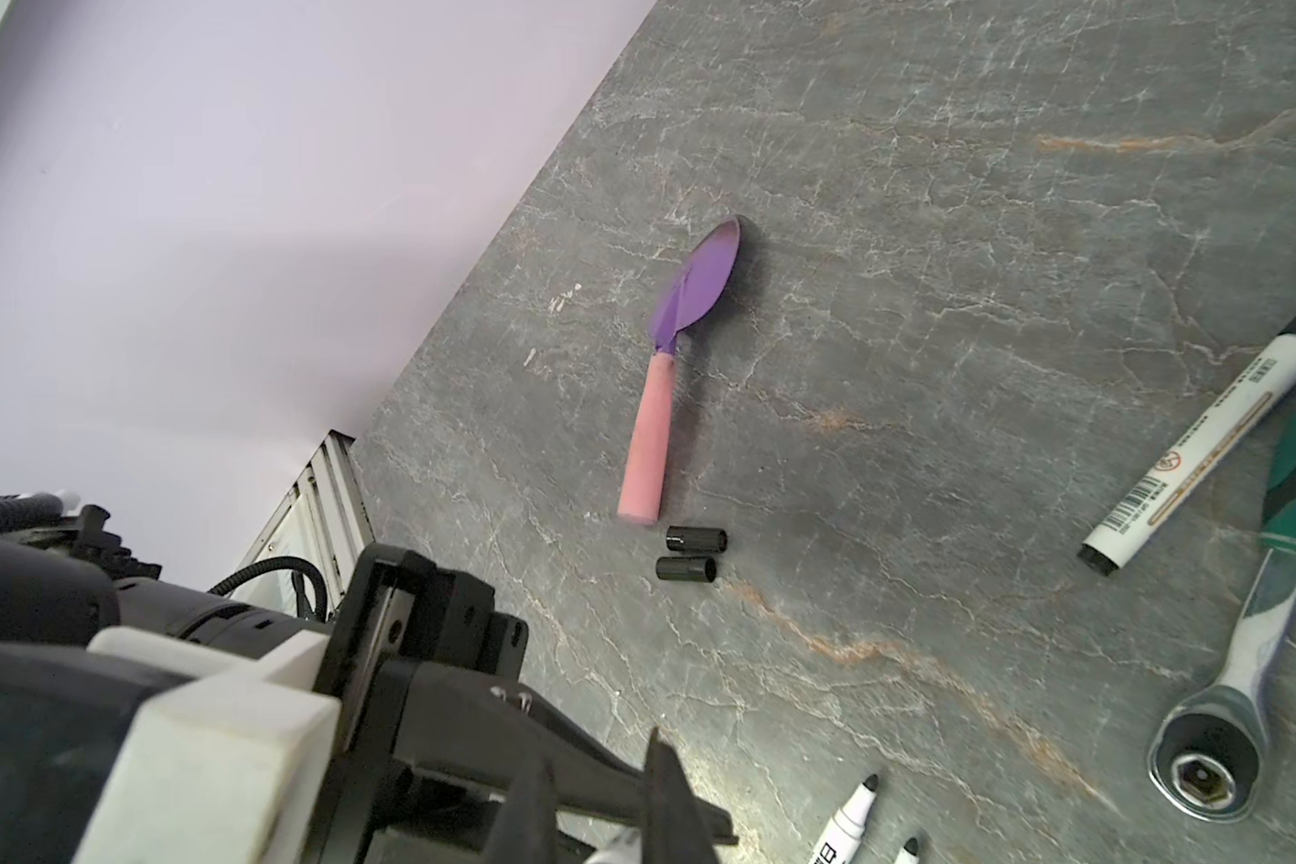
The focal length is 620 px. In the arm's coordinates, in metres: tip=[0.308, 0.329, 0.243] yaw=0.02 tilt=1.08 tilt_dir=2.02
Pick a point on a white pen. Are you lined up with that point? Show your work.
White pen: pixel (837, 846)
Going straight down, the gripper lands at: (931, 779)
Error right in the image ≈ -0.041 m
Error up in the image ≈ -0.024 m
Image right, in the arm's axes = (cos(yaw), sin(yaw)) = (cos(0.02), sin(0.02)) = (1.000, 0.020)
Image up, in the arm's axes = (-sin(yaw), cos(yaw)) = (-0.020, 1.000)
Move = error right · image right + error up · image up = -0.041 · (1.000, 0.020) + (-0.024) · (-0.020, 1.000) = (-0.041, -0.025) m
Goal = tip + move = (0.308, 0.329) + (-0.041, -0.025) = (0.267, 0.304) m
Length of the move = √((-0.041)² + (-0.025)²) = 0.048 m
Lined up (within 0.02 m)? 0.048 ≥ 0.02, so no
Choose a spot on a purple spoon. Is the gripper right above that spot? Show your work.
Purple spoon: pixel (703, 277)
Going straight down, the gripper lands at: (931, 779)
Error right in the image ≈ -0.072 m
Error up in the image ≈ 0.269 m
Image right, in the arm's axes = (cos(yaw), sin(yaw)) = (cos(0.02), sin(0.02)) = (1.000, 0.020)
Image up, in the arm's axes = (-sin(yaw), cos(yaw)) = (-0.020, 1.000)
Move = error right · image right + error up · image up = -0.072 · (1.000, 0.020) + 0.269 · (-0.020, 1.000) = (-0.077, 0.268) m
Goal = tip + move = (0.308, 0.329) + (-0.077, 0.268) = (0.231, 0.597) m
Length of the move = √((-0.077)² + 0.268²) = 0.279 m
Lined up (within 0.02 m)? 0.279 ≥ 0.02, so no
